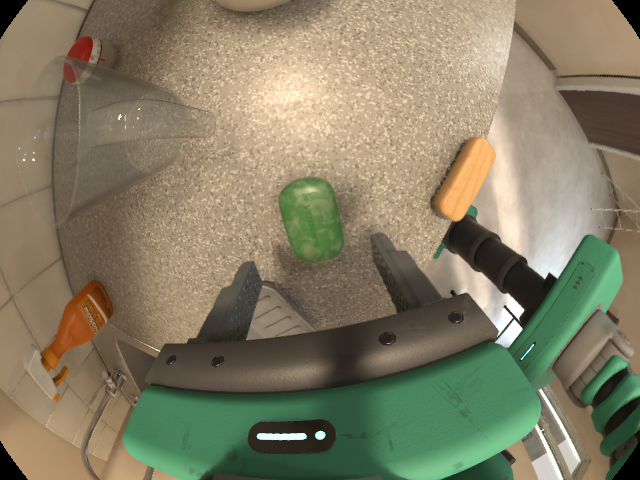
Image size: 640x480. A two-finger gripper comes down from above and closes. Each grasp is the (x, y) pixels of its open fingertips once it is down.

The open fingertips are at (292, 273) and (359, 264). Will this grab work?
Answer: No

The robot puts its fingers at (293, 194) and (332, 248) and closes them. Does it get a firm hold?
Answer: No

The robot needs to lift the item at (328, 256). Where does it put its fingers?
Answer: [[275, 226], [348, 208]]

